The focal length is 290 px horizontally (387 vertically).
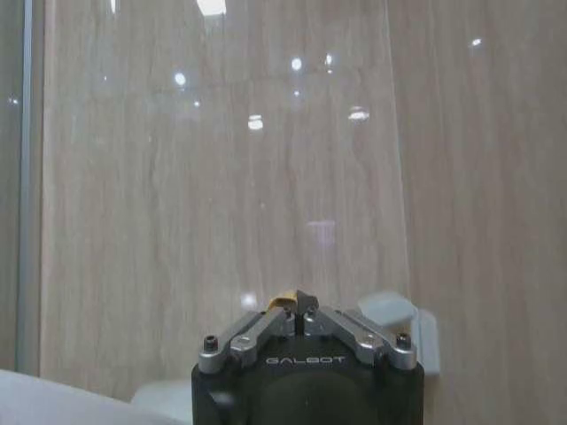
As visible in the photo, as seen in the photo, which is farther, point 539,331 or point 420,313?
point 420,313

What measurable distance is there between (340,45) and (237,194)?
0.45m

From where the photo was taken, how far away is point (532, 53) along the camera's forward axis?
0.33m

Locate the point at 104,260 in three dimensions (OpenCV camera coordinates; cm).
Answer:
(-53.2, 9.8, 82.0)

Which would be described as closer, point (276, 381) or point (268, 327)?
point (276, 381)

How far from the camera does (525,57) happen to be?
1.122 ft

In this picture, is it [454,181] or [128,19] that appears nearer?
[454,181]

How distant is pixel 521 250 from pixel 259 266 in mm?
579

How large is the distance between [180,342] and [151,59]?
0.65 metres

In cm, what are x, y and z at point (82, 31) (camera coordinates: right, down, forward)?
(-65.3, -44.2, 90.1)

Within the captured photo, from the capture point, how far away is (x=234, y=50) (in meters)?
0.87

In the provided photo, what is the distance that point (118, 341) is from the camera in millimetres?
787

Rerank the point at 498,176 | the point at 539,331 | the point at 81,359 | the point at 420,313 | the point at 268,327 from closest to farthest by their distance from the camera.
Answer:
1. the point at 268,327
2. the point at 539,331
3. the point at 498,176
4. the point at 420,313
5. the point at 81,359

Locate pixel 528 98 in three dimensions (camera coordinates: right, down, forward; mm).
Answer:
(291, -106, 340)

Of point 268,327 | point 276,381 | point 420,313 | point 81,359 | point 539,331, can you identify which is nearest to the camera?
point 276,381

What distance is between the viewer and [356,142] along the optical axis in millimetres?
812

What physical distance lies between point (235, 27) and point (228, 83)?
0.464 feet

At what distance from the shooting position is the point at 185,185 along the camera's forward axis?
2.716ft

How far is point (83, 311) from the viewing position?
806 millimetres

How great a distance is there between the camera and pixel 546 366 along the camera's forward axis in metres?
0.33

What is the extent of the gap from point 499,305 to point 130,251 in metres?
0.86

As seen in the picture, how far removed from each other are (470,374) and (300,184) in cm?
50.6

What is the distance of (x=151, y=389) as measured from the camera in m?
0.68
